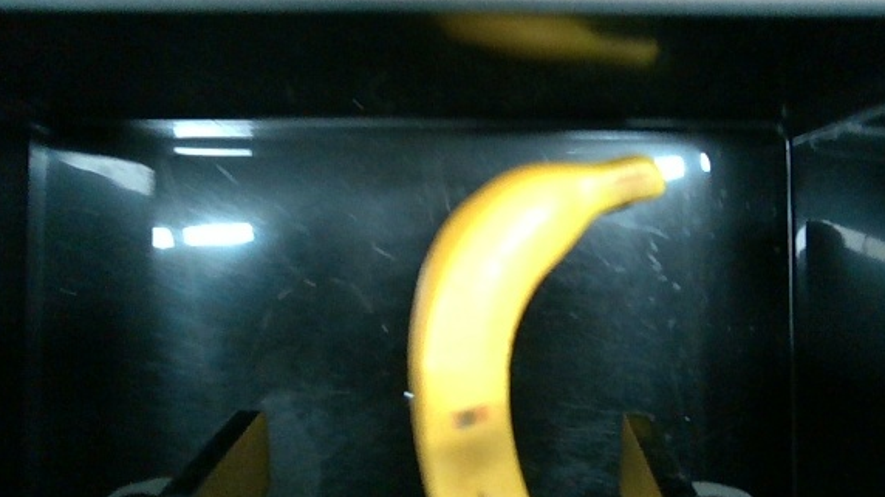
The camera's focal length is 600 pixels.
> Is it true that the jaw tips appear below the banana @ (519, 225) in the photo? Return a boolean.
true
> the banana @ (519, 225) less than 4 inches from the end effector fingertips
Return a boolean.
true
